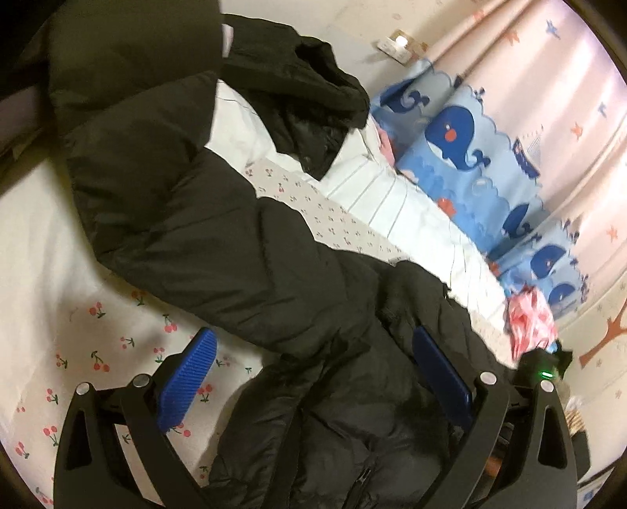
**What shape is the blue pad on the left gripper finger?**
It is a long, flat rectangle.

**As seen in the photo, which lies farther from the camera: the white striped duvet at column 392, row 196 or the point at column 230, row 147?**
the white striped duvet at column 392, row 196

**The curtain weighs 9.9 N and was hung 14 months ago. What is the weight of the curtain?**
The curtain weighs 9.9 N.

**Find the distance between the point at column 227, row 444 and the camera. [centimeters]**
12.9 cm

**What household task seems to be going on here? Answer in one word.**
Folding

**Distance of the point at column 330, row 304 from the lens? [centimeters]**
20.6 cm

**Depth of the point at column 236, row 342 from the viewer? [centimeters]**
20.6 cm

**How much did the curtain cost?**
Can't tell from the photo.

